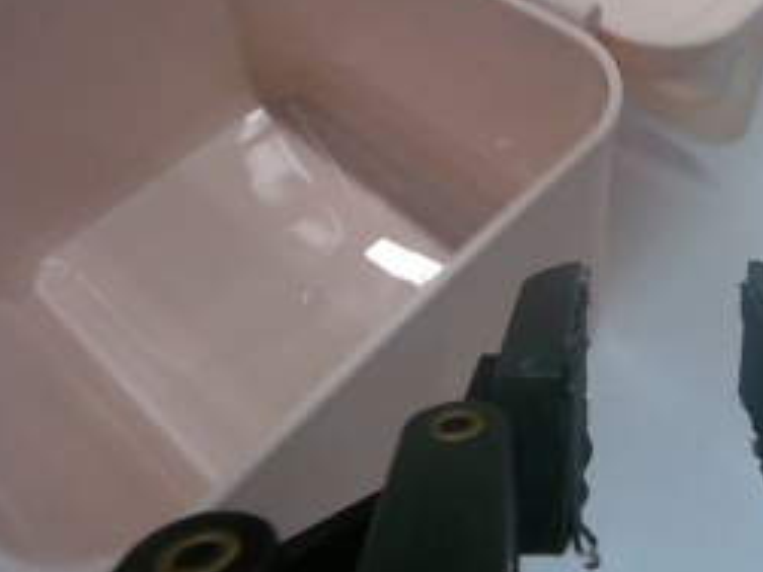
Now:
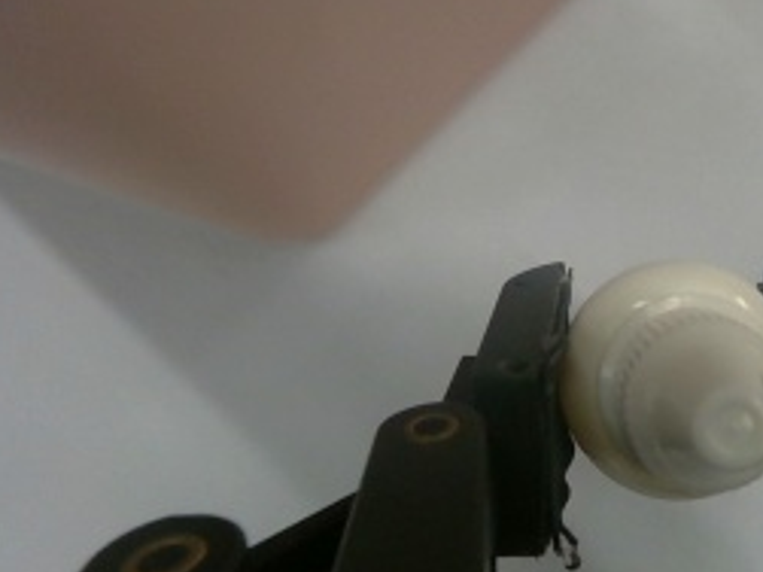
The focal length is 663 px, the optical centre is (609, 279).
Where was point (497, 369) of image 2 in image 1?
on the gripper
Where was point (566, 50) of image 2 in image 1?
hidden
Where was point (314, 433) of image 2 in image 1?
out of view
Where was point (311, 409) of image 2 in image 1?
out of view
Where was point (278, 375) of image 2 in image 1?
out of view
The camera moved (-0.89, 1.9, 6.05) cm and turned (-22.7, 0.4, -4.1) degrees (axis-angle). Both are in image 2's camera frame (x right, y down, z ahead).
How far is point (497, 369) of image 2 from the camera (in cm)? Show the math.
Same point in image 1: it moves with the camera, so can't triangulate
Depth ≈ 7.6 cm
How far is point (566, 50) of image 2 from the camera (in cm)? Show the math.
Same point in image 1: hidden, so can't triangulate
Depth ≈ 18.9 cm
